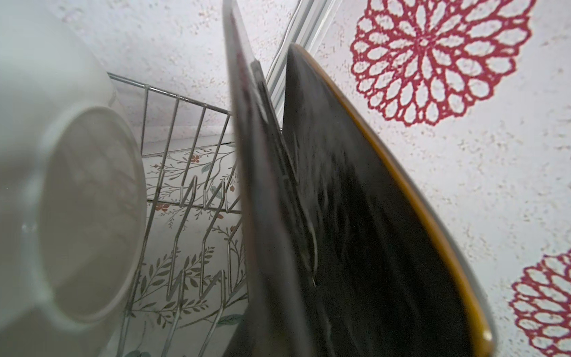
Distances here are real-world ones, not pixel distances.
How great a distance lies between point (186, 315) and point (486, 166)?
38.1 centimetres

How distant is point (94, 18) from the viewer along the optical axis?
8.78 inches

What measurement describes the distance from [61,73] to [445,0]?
0.385 metres

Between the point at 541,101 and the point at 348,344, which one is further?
the point at 541,101

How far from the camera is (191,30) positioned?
0.287m

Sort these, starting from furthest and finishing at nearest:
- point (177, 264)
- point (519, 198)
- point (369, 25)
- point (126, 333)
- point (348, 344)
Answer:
1. point (369, 25)
2. point (519, 198)
3. point (177, 264)
4. point (126, 333)
5. point (348, 344)

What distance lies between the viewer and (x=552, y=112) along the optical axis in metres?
0.240

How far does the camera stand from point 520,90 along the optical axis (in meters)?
0.252

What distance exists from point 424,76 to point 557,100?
13.7cm

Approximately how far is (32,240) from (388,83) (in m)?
0.386

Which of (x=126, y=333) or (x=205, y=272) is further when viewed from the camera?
(x=205, y=272)

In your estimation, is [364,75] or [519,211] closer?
[519,211]

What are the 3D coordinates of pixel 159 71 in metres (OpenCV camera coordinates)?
(-0.163, -0.131, 0.298)

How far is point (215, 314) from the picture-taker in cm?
22.3

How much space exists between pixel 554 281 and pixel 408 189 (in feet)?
1.220

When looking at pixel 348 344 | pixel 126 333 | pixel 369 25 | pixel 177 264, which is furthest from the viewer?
pixel 369 25

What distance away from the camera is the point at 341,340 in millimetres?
67

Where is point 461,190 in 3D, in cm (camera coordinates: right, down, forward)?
(24.6, 1.5, 31.0)

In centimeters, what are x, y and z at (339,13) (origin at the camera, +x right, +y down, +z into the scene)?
(8.8, -25.1, 35.8)

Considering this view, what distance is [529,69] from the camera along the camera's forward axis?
0.798 feet

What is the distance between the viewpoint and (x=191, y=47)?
30.3 cm

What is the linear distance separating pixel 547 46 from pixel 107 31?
465mm

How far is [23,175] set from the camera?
81mm
